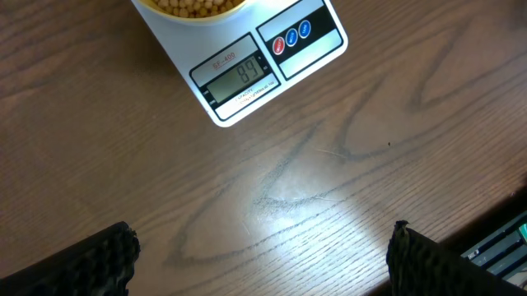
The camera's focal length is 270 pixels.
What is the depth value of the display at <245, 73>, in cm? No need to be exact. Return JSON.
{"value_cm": 25}

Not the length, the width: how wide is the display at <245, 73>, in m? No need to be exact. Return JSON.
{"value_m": 0.02}

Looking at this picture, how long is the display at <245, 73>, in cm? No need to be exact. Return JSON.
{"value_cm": 5}

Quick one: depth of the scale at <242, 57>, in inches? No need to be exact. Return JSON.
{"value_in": 10}

